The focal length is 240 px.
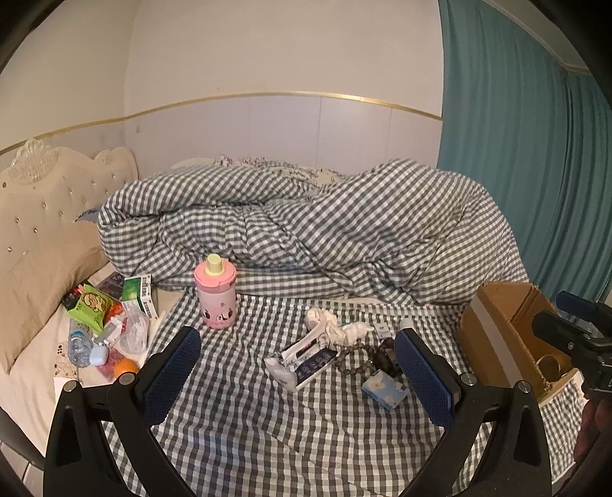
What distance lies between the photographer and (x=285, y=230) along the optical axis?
51.3 centimetres

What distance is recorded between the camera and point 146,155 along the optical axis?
122.4 cm

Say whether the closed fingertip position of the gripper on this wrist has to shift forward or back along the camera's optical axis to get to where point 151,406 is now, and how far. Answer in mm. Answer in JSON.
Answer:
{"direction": "back", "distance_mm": 71}

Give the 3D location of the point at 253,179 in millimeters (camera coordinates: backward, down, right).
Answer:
(-588, -217, -115)

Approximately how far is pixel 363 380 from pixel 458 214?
0.479 metres

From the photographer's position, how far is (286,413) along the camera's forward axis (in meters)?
0.320

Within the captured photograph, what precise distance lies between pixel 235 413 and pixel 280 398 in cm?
7.8

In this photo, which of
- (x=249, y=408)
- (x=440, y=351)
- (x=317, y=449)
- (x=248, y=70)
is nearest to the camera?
(x=317, y=449)

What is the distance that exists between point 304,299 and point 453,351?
0.372 metres

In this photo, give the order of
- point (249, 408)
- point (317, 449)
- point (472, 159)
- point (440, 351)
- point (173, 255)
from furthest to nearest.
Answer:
point (472, 159), point (173, 255), point (440, 351), point (249, 408), point (317, 449)

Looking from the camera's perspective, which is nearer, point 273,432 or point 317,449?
point 317,449

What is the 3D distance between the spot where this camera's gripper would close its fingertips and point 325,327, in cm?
30.3

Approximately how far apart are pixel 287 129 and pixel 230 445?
132.5cm

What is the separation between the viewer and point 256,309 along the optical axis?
0.534 metres

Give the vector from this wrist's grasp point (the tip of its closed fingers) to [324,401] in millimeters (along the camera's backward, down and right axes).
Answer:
(-206, 195, 45)

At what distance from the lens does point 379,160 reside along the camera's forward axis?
1.189 metres

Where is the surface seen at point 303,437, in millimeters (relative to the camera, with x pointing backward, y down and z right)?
(-287, 267, 10)

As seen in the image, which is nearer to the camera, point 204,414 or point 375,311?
point 204,414

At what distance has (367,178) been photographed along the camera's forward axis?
473 mm

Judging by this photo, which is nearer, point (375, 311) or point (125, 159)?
point (375, 311)

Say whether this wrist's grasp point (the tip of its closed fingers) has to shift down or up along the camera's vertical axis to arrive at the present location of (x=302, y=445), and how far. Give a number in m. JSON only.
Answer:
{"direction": "down", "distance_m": 0.239}

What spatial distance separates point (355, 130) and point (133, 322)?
4.233 ft

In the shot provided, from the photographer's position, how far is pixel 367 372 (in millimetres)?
393

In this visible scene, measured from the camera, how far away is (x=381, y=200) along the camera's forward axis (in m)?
0.464

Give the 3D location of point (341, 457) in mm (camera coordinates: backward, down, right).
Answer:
(-248, 281, 64)

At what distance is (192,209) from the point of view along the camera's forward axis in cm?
52.7

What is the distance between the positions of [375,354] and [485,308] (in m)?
0.242
